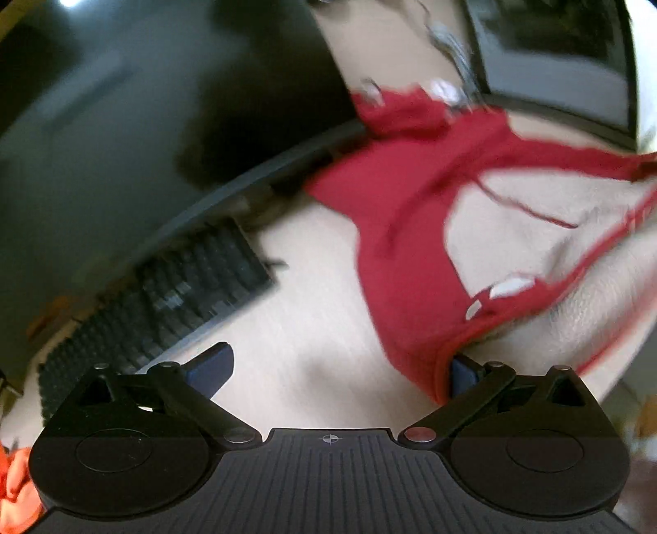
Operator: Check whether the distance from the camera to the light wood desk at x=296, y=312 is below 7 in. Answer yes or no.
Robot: No
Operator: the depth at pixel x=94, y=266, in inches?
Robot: 10.6 in
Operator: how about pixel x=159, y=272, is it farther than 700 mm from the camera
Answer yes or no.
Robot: No
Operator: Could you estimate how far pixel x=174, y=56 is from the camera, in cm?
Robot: 22.7 cm
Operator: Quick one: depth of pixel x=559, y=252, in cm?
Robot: 21.9 cm
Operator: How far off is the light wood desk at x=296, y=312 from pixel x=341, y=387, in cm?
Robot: 9.6 cm
